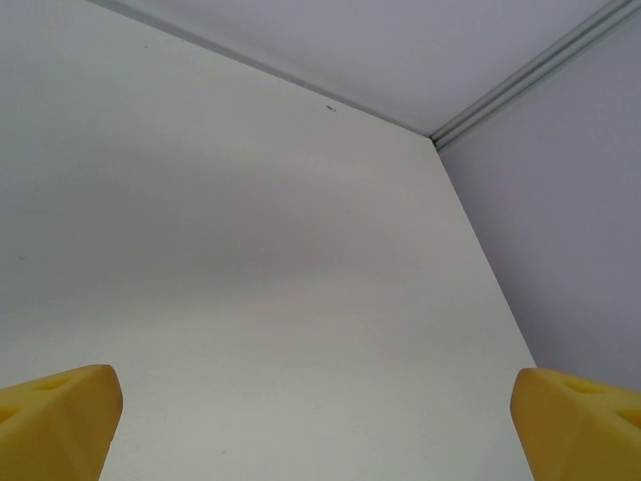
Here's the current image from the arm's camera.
- sensor-to-pixel [346, 302] distance (millimetres): 412
- pixel [87, 322] observed depth (millimetres): 246
- pixel [78, 158]–pixel [346, 302] distance (millimetres): 272
- pixel [180, 306] depth (from camera) (millimetres): 292
- pixel [87, 322] ↔ pixel [239, 451] distance (millimetres): 134
- pixel [532, 286] depth beyond pixel [283, 135] (millimetres): 236
- dist pixel [180, 306] to pixel [532, 286] (millimetres): 652
- depth of pixel [78, 158] (millimetres): 293
